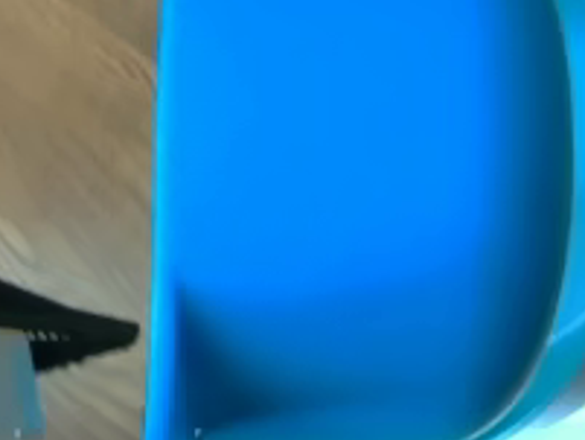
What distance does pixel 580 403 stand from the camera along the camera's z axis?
0.292 metres

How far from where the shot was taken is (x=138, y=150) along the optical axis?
1.885 feet

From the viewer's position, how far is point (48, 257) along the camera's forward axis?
2.082ft

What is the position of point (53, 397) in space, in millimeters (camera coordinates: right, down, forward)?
(-155, 114, 601)

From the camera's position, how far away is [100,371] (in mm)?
570

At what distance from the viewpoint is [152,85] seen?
575 millimetres

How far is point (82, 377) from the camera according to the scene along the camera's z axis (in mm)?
582

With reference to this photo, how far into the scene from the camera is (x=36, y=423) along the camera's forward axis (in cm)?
28.4

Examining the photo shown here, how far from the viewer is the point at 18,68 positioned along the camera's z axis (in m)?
0.716

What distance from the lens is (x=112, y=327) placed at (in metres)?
0.397
